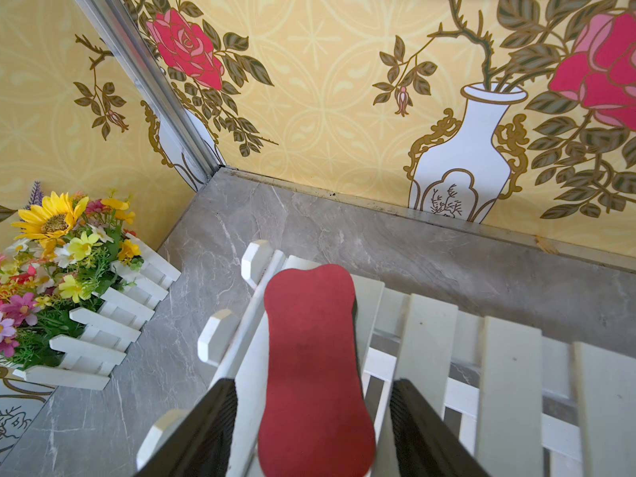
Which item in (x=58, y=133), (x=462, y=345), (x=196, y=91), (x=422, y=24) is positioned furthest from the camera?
(x=196, y=91)

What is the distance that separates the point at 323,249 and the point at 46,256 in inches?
14.56

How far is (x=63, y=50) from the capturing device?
356 millimetres

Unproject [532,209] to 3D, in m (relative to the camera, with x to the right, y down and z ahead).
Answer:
(0.313, -0.040, 0.406)

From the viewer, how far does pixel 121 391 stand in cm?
38.5

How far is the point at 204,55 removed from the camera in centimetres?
41.1

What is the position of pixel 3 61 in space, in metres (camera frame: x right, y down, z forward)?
(-0.381, -0.199, 0.310)

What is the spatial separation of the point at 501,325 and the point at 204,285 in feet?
1.45

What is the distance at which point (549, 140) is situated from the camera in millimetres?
327

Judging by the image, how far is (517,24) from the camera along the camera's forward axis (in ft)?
0.85

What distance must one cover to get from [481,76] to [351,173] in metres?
0.23

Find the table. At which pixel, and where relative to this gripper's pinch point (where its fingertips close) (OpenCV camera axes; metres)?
(290,215), offset (-0.049, -0.092, 0.417)

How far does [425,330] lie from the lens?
0.11 m

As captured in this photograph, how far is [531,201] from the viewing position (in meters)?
0.40

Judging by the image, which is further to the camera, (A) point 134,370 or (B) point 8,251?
(A) point 134,370

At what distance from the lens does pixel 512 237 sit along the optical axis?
0.44 metres

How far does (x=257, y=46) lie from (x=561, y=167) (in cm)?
42.1

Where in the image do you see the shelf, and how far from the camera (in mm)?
(512, 372), 101 mm

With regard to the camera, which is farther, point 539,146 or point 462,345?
point 539,146
